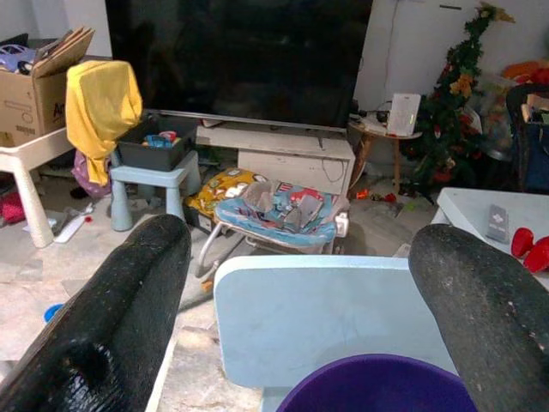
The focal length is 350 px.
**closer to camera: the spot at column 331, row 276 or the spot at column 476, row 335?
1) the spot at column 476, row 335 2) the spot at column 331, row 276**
1) the spot at column 476, row 335

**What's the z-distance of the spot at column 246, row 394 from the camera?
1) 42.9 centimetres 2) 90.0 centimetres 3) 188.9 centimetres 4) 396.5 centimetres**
2) 90.0 centimetres

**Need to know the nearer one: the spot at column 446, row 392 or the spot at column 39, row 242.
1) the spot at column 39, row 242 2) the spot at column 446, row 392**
2) the spot at column 446, row 392

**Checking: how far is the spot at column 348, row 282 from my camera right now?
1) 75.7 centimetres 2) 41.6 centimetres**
2) 41.6 centimetres

